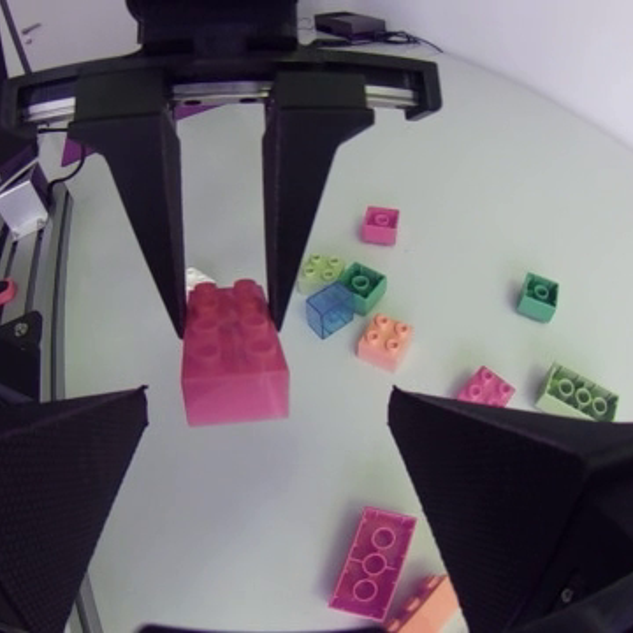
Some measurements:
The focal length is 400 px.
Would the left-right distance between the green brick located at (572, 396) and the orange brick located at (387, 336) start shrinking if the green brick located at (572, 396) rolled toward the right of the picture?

no

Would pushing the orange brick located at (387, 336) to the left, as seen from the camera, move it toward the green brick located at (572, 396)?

no

